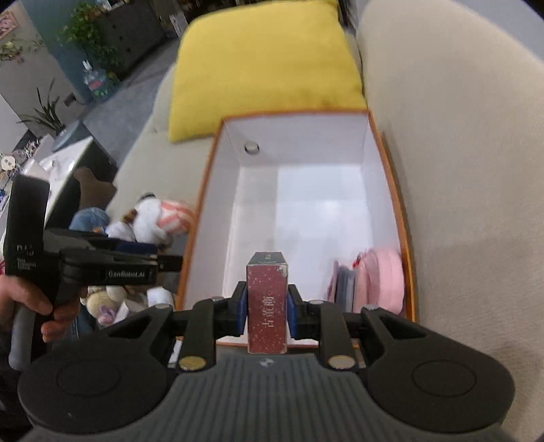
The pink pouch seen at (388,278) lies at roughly 19 cm from the camera.
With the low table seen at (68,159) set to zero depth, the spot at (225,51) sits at -33 cm.
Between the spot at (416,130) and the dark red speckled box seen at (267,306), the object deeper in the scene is the spot at (416,130).
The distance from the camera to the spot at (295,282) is 33 cm.
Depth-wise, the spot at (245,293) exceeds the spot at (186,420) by 8 cm.
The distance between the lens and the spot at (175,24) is 263 cm.
